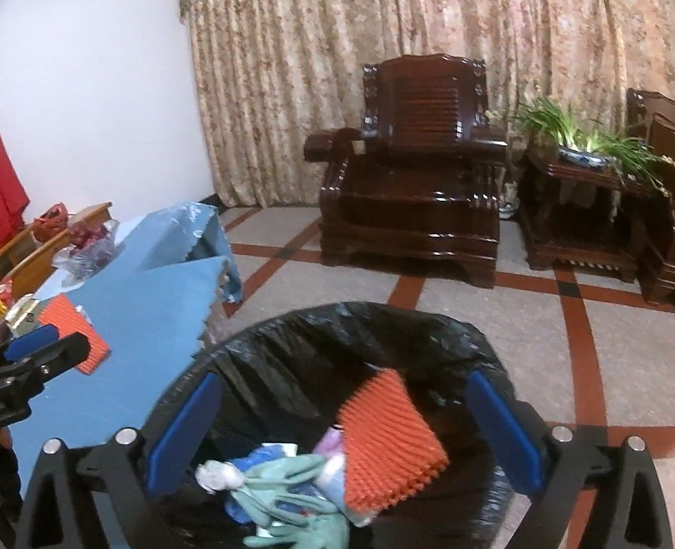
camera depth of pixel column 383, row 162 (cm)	166.2
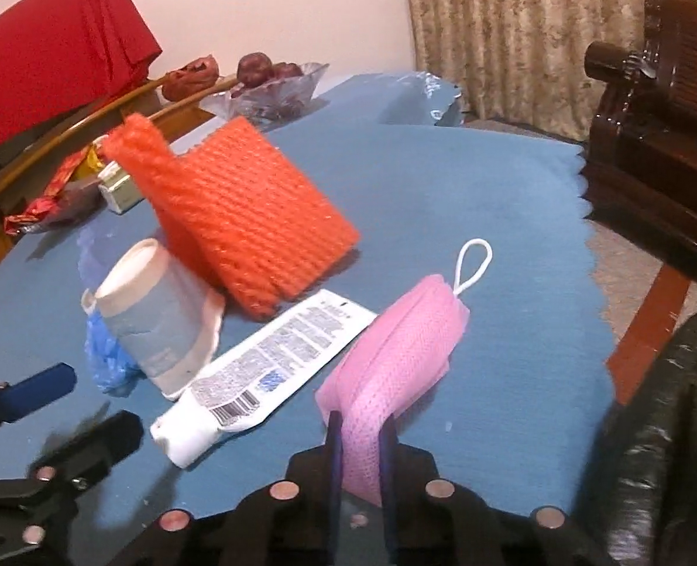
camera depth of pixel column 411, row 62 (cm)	216.6
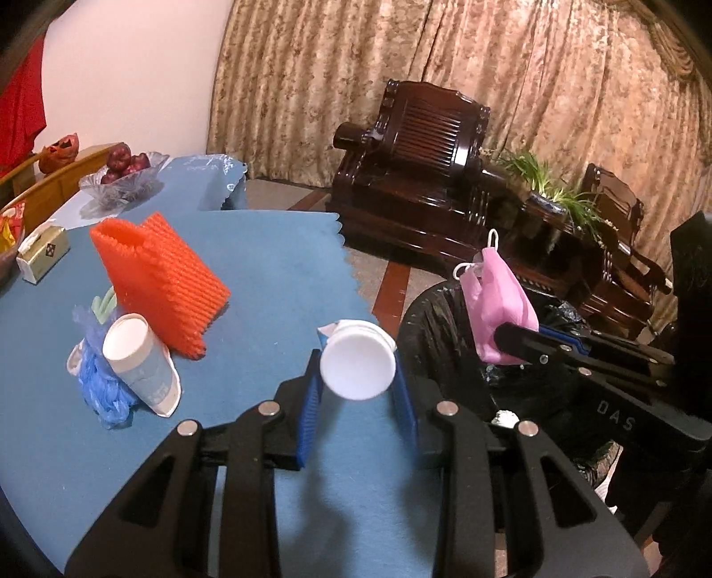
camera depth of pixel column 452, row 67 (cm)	130.8
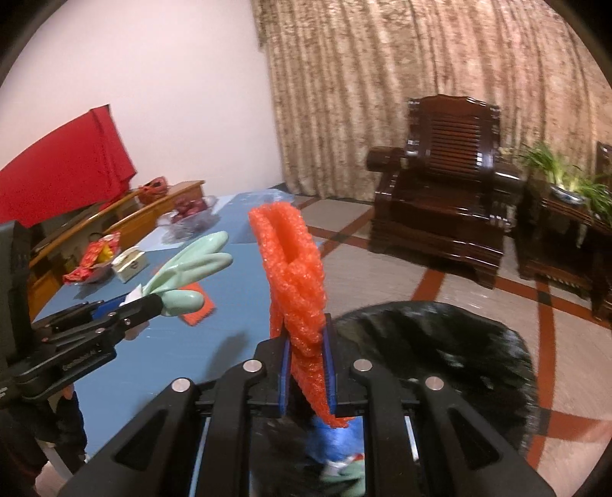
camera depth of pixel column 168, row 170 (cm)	163.2
